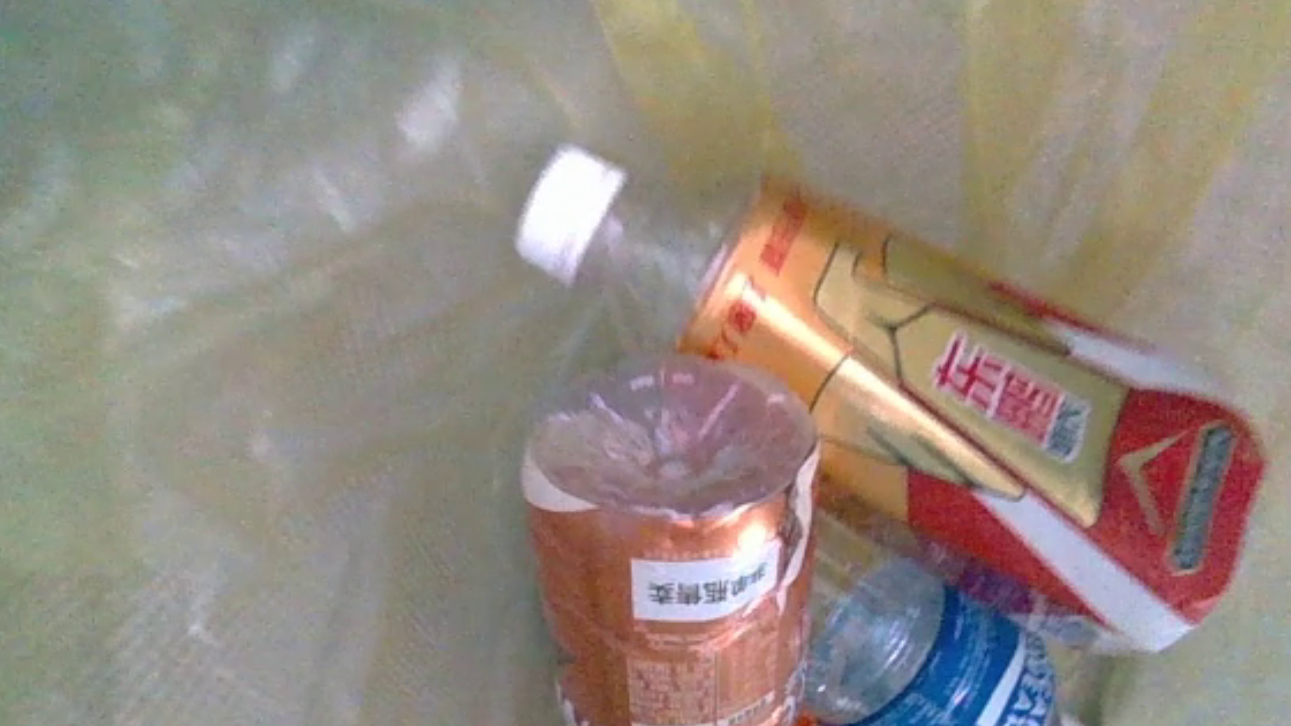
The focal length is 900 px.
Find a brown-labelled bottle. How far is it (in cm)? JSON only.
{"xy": [672, 651], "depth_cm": 16.6}
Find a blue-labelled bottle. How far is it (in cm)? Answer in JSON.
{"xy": [937, 694], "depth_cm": 25.5}
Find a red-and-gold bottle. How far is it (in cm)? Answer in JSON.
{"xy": [971, 406], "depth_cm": 19.6}
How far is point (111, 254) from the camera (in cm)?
14.4
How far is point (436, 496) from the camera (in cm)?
25.5
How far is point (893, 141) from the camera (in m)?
0.225
